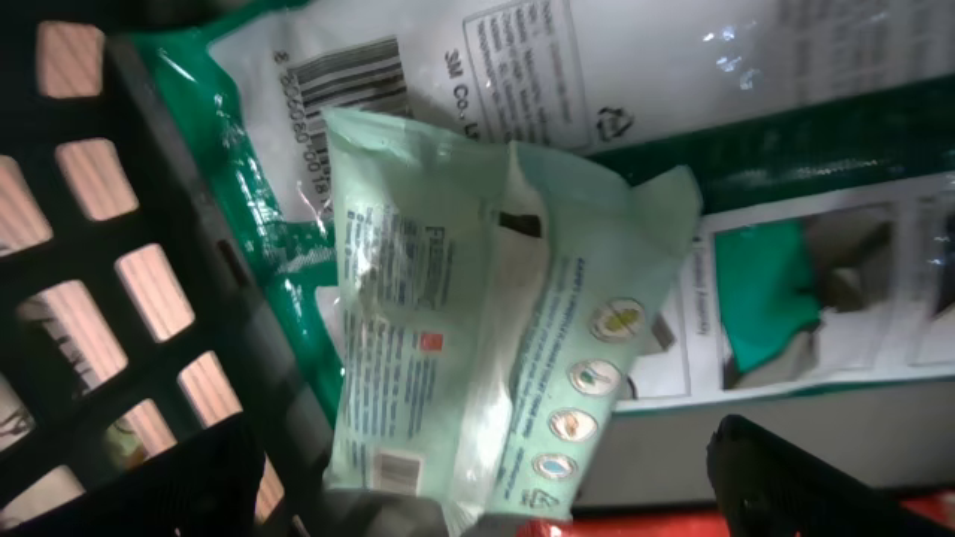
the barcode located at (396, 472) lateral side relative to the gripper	left
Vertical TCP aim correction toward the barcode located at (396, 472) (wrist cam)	down
